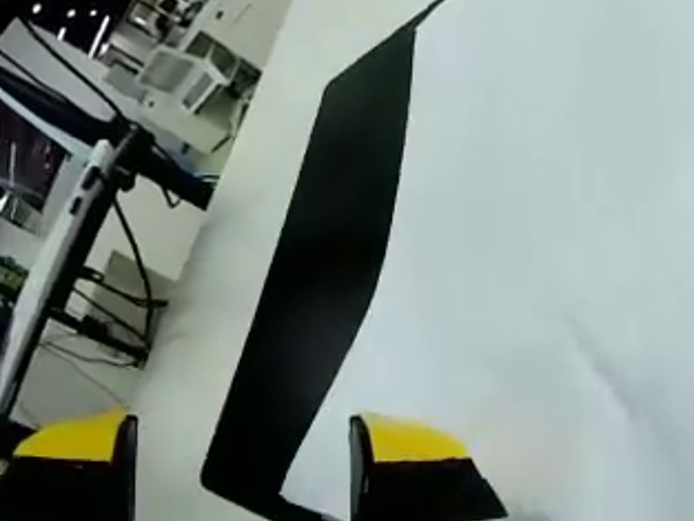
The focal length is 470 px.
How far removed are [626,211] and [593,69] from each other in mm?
65

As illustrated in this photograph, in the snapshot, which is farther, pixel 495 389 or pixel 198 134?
pixel 198 134

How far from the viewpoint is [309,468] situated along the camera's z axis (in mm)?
181

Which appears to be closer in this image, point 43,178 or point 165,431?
point 165,431

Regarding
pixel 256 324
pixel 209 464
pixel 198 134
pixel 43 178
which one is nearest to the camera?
pixel 209 464

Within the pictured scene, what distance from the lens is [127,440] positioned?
0.273ft

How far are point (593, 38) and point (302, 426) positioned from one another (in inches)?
8.14

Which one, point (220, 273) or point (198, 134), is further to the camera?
point (198, 134)

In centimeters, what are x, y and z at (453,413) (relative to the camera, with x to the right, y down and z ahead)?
(3.6, 4.9, 14.5)

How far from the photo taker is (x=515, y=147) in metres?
0.177

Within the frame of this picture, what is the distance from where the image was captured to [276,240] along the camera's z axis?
0.318m

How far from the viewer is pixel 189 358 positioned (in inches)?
13.16

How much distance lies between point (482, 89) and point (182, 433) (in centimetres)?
27.1

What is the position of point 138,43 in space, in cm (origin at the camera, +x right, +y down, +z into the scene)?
(-221.1, -241.1, 439.4)

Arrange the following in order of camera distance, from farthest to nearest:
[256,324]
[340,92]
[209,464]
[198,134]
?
1. [198,134]
2. [340,92]
3. [256,324]
4. [209,464]

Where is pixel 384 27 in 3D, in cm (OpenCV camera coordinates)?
(3.8, -18.2, 34.1)

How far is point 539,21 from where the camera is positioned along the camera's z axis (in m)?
0.190

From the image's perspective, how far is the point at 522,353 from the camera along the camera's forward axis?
13.5 centimetres

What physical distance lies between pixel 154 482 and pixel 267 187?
9.74 inches

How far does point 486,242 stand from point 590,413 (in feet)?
0.256

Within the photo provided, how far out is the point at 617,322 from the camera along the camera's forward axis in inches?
4.47

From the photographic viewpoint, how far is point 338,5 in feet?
1.556

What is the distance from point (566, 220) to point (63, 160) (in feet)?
1.290
